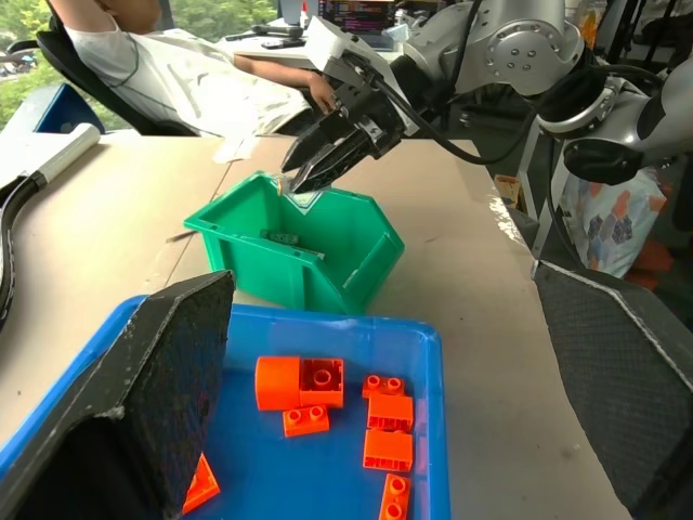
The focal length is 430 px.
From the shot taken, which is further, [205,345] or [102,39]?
[102,39]

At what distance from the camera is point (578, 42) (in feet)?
1.010

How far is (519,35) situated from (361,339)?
0.237 meters

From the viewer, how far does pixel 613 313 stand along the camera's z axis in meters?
0.072

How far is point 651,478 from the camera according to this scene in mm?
63

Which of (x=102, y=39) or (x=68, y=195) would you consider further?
(x=102, y=39)

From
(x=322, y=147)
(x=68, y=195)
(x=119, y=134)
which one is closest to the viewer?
(x=322, y=147)

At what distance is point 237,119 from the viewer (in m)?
0.943

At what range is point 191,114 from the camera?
3.033 ft

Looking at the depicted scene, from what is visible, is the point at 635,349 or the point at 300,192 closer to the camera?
the point at 635,349

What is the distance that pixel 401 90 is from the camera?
314 mm

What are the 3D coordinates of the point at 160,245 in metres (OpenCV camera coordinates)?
(-0.202, -0.019, 0.465)

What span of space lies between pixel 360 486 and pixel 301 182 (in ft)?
0.737

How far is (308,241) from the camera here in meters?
0.455

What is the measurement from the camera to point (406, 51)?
332 millimetres

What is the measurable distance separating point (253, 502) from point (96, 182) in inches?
19.78

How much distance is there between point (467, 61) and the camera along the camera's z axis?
1.041 feet

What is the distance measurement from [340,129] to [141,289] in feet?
0.794

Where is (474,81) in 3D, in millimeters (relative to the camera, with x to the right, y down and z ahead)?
(99, -141, 330)

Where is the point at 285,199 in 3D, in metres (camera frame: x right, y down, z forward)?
(-0.063, -0.065, 0.441)

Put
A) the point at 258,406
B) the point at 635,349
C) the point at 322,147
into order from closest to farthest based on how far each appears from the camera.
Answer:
the point at 635,349, the point at 258,406, the point at 322,147

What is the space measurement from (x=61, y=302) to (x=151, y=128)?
2.113 feet

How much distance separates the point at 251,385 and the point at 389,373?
0.102 m
